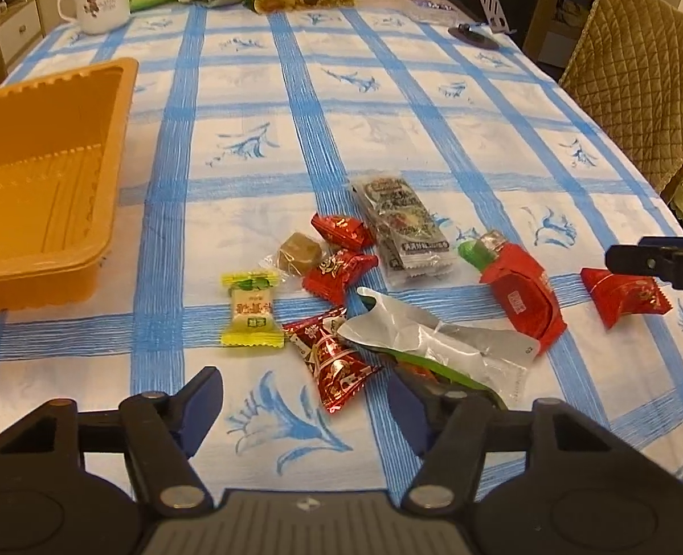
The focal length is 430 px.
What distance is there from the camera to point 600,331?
25.9 cm

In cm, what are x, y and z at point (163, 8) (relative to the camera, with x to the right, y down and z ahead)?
(-27.5, -43.1, 53.6)

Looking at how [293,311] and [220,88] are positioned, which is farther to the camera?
[220,88]

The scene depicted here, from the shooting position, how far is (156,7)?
540 mm

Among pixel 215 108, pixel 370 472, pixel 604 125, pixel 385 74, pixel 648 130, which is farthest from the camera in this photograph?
pixel 604 125

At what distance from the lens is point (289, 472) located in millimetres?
181

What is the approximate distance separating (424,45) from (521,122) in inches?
7.86

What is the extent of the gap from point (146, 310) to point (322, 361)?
103 mm

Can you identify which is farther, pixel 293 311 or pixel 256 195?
pixel 256 195

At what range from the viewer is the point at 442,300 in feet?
0.838

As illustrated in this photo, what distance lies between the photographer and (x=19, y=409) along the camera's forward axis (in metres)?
0.168

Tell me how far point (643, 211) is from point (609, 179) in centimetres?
5.2

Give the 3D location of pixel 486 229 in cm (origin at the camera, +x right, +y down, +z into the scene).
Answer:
(10.8, -3.5, 30.1)

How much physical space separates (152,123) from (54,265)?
22.3 cm

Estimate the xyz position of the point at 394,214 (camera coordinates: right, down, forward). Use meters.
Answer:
(0.034, -0.040, 0.265)

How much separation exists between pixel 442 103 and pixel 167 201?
0.301 meters

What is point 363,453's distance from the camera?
192mm

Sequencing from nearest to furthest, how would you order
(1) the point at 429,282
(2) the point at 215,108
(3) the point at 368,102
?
(1) the point at 429,282, (2) the point at 215,108, (3) the point at 368,102

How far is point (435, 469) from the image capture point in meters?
0.068

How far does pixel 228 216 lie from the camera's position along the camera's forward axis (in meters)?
0.273

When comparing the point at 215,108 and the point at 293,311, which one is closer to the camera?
the point at 293,311

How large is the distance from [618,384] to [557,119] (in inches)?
13.88

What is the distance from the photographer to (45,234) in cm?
23.9
